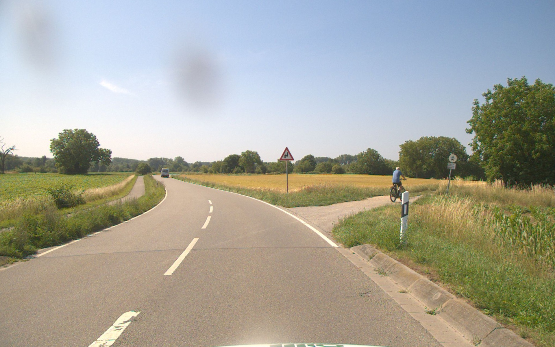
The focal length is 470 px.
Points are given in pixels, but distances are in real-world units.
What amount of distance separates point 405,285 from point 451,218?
19.6 feet

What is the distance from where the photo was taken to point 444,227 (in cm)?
1073

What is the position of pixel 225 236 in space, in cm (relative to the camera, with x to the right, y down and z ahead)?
(-140, 154, 1157)

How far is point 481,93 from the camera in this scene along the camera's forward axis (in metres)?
46.7

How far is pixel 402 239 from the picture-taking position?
27.5 ft

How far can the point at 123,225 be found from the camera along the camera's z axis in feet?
51.4

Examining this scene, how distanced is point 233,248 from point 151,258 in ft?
5.73

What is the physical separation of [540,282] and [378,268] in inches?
92.4

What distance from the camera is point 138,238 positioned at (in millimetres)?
11612

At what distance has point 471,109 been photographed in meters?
49.7

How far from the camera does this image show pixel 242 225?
13.8 metres

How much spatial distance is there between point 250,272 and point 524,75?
47.9m

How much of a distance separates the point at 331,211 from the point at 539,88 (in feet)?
123

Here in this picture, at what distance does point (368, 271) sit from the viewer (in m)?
7.24

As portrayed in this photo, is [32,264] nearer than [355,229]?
Yes

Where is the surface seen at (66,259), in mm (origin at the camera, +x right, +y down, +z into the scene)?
(-4181, 1635, 9037)

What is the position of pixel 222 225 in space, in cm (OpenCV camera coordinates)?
(-176, 156, 1384)

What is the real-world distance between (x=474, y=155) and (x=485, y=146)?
2.42 m

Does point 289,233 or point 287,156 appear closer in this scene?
point 289,233

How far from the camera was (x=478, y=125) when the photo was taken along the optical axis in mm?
47190

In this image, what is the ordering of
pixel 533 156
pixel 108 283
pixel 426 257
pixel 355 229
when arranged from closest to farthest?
1. pixel 108 283
2. pixel 426 257
3. pixel 355 229
4. pixel 533 156

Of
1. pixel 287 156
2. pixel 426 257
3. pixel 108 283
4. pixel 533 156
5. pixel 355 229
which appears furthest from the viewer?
pixel 533 156

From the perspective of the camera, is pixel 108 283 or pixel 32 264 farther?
pixel 32 264
